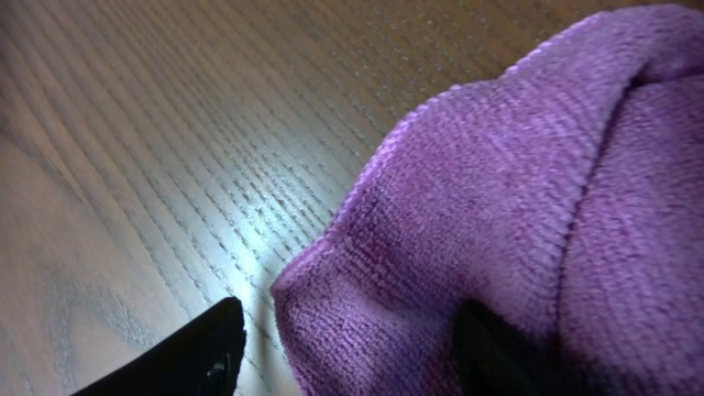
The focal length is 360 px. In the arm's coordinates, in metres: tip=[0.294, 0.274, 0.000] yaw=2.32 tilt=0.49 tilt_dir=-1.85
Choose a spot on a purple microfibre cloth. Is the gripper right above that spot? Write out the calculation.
Purple microfibre cloth: at (524, 204)
Going straight down, the gripper lands at: (353, 320)
Gap right in the picture ≈ 0.042 m
Gap up in the picture ≈ 0.033 m
Picture right, in the arm's axes = (cos(yaw), sin(yaw)) = (cos(2.32), sin(2.32)) = (-0.681, 0.732)
Picture up, in the arm's axes = (-sin(yaw), cos(yaw)) = (-0.732, -0.681)
Move = gap right * picture right + gap up * picture up = 0.042 * (-0.681, 0.732) + 0.033 * (-0.732, -0.681) = (-0.053, 0.008) m
Target = tip + move = (0.294, 0.274) + (-0.053, 0.008) = (0.241, 0.282) m
Length of the move = sqrt((-0.053)^2 + 0.008^2) = 0.054 m
Lined up (within 0.02 m)? 0.054 >= 0.02, so no
